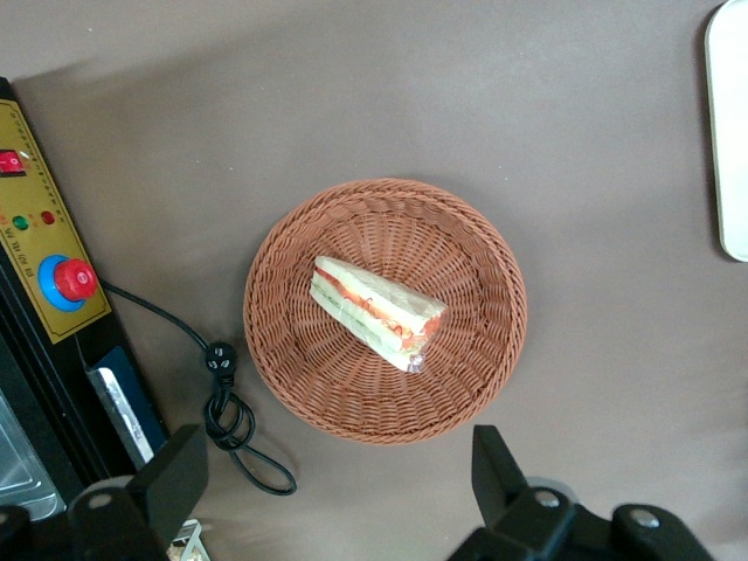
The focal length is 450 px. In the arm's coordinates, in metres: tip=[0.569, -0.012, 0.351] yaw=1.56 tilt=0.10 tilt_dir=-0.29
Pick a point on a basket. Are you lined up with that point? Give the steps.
Basket: pixel (406, 230)
Going straight down, the gripper lands at: (372, 254)
Error right in the picture ≈ 0.036 m
Error up in the picture ≈ 0.024 m
Picture right, in the arm's axes = (cos(yaw), sin(yaw)) = (cos(1.56), sin(1.56)) = (0.011, 1.000)
Picture up, in the arm's axes = (-sin(yaw), cos(yaw)) = (-1.000, 0.011)
Move = error right × picture right + error up × picture up = 0.036 × (0.011, 1.000) + 0.024 × (-1.000, 0.011) = (-0.024, 0.036) m
Goal = tip + move = (0.569, -0.012) + (-0.024, 0.036) = (0.545, 0.024) m
Distance to move = √((-0.024)² + 0.036²) = 0.043 m
Lined up (within 0.02 m)? 0.043 ≥ 0.02, so no
